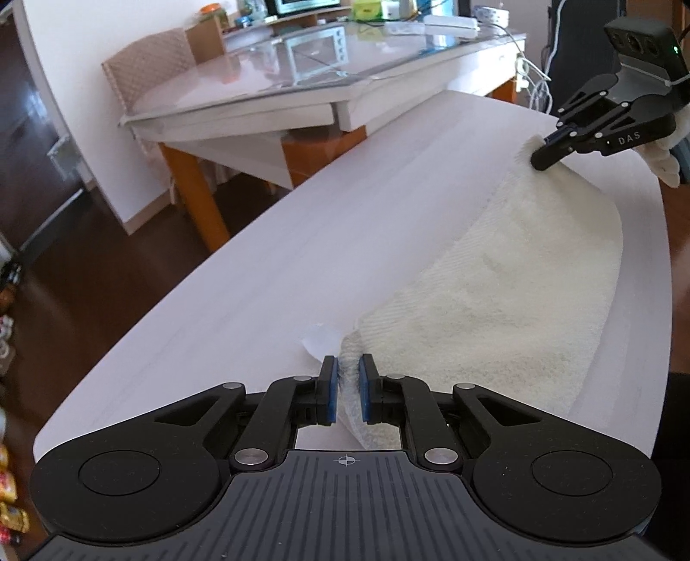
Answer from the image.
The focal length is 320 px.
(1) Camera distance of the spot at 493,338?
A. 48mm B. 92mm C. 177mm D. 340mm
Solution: C
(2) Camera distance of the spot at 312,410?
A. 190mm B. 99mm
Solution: B
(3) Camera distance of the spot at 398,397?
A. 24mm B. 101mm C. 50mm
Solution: B
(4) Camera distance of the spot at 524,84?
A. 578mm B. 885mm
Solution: B
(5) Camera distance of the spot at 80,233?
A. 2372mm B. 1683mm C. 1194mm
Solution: B
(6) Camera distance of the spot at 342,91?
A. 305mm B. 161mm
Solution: A
